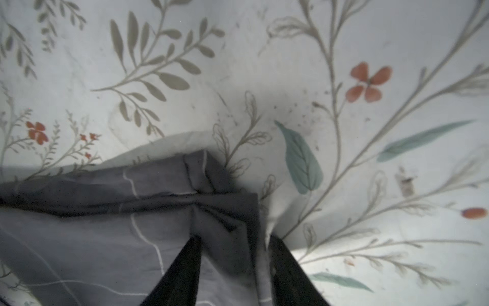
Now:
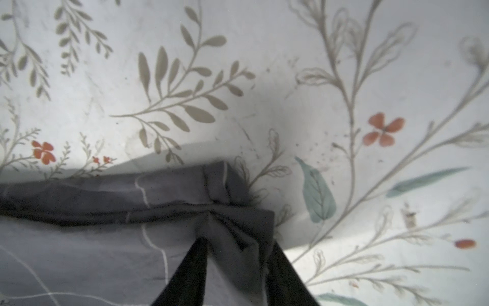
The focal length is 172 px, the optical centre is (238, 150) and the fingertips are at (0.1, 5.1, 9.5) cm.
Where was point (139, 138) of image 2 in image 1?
[120, 111]
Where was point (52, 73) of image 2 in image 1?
[35, 50]
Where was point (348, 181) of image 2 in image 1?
[334, 145]
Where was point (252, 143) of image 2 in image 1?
[228, 109]
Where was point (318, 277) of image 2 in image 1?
[310, 255]
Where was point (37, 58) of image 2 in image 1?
[20, 37]
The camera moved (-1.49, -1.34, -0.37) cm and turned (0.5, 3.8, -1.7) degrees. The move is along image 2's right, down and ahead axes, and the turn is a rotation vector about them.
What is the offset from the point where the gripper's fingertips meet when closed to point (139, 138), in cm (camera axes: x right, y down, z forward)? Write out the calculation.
Match in image 1: (120, 111)
Lens distortion: small
Without the rotation = (120, 111) rotated by (-0.5, -3.8, 1.7) degrees = (104, 107)
Parallax in x = 104 - 139 = -35 px
Pixels from centre = 104 - 238 = -134 px
Depth = (focal length · move right - pixels from centre · move ahead) / parallax = (172 · (-1.49) - (-134) · (-0.37)) / (-35) = (-256.28 - 49.58) / (-35) = -305.86 / (-35) = 8.7 cm
Right of the camera = (x - centre x) · depth / focal length = (139 - 238) · 8.7 / 172 = -5.0 cm
Down from the camera = (y - centre y) · depth / focal length = (138 - 150) · 8.7 / 172 = -0.6 cm
From the fingertips = (right, down, depth) - fingertips = (-5.0, -0.6, 8.7) - (0.1, 5.1, 9.5) = (-5.1, -5.7, -0.8) cm
Is that point where the fingertips would close? no
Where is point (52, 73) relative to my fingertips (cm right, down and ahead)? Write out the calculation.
Match in image 1: (35, 50)
Lens distortion: small
Without the rotation = (35, 50) rotated by (-0.5, -3.8, 1.7) degrees = (10, 37)
Parallax in x = 10 - 52 = -42 px
Pixels from centre = 10 - 238 = -228 px
Depth = (focal length · move right - pixels from centre · move ahead) / parallax = (172 · (-1.49) - (-228) · (-0.37)) / (-42) = (-256.28 - 84.36) / (-42) = -340.64 / (-42) = 8.1 cm
Right of the camera ≈ -8.8 cm
Down from the camera ≈ -3.4 cm
From the fingertips = (right, down, depth) - fingertips = (-8.8, -3.4, 8.1) - (0.1, 5.1, 9.5) = (-8.9, -8.5, -1.4) cm
Is that point where the fingertips would close? no
